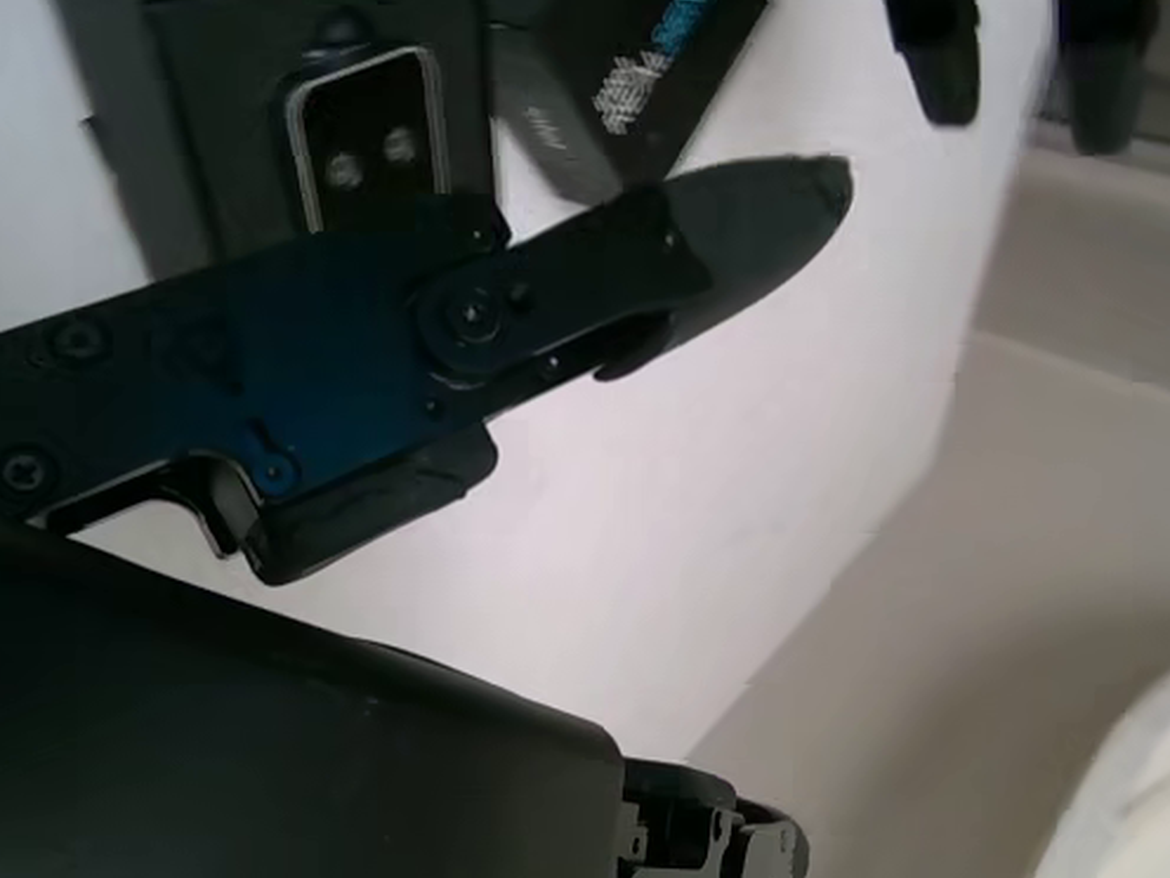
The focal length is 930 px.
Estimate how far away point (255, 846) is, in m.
0.062
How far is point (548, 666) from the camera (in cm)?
46.5
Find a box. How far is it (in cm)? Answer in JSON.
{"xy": [194, 29], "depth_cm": 16.3}
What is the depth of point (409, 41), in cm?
19.5
